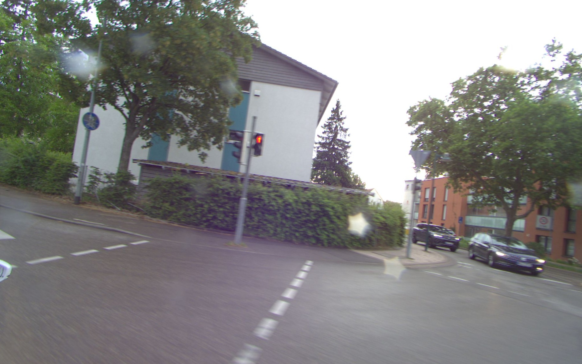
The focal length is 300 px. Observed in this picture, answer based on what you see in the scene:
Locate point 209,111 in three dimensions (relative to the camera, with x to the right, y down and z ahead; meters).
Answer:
(-3.46, -3.16, 12.48)

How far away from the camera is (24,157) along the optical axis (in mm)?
12126

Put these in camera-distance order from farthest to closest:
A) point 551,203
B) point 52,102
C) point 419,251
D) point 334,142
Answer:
1. point 334,142
2. point 52,102
3. point 551,203
4. point 419,251

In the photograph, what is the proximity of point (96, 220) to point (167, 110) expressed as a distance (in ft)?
23.8

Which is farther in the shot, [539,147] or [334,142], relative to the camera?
[334,142]

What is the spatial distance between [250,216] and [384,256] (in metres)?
5.07

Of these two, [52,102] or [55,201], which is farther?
[52,102]

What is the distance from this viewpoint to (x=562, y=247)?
2667 cm

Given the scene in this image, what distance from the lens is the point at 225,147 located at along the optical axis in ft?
54.6

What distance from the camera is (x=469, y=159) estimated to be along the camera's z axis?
72.8 ft

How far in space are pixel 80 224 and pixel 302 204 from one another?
6358 mm

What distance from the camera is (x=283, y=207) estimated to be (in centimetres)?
1039

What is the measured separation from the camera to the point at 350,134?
131 ft

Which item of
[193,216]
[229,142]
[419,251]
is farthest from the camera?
[229,142]

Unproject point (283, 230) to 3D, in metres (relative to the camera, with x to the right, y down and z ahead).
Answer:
(-0.29, 1.32, 10.24)

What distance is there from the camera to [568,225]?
26629 millimetres

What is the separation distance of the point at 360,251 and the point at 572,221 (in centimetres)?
2679

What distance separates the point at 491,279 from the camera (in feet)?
30.8

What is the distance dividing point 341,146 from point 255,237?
104 feet

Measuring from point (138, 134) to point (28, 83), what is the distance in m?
29.1

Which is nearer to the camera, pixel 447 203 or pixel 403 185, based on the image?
pixel 447 203

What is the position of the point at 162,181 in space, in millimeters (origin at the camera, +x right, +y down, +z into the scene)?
(-5274, -344, 12170)

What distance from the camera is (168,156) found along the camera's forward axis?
54.2 feet
